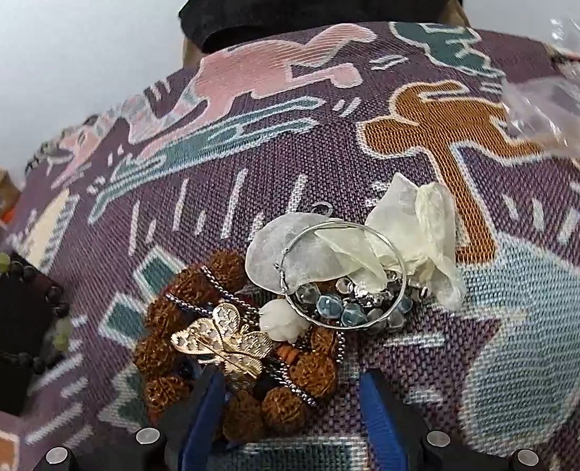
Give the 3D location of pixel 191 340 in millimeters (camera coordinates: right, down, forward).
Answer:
(-39, 41, 118)

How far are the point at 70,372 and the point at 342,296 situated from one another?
183 millimetres

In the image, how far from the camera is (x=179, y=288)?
0.435 ft

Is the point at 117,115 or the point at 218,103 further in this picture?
the point at 117,115

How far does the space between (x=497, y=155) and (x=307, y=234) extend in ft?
0.467

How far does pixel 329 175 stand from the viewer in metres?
0.197

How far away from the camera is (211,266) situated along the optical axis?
14.0 centimetres

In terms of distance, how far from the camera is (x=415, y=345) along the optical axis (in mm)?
120

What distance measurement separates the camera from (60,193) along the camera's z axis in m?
0.343

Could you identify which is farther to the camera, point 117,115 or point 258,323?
point 117,115

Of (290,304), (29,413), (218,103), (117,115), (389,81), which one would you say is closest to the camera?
(290,304)

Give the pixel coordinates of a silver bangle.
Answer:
(345, 272)

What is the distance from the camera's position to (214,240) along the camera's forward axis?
190 mm

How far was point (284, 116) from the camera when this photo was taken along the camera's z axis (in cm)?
25.9

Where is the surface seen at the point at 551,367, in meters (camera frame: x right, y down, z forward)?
(0.111, 0.048, 0.093)

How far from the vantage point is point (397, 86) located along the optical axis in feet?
0.819

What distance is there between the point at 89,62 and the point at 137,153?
159.2cm

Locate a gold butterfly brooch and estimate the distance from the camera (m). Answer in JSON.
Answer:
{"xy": [225, 346], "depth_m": 0.116}

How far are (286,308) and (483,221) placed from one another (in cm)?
11.4
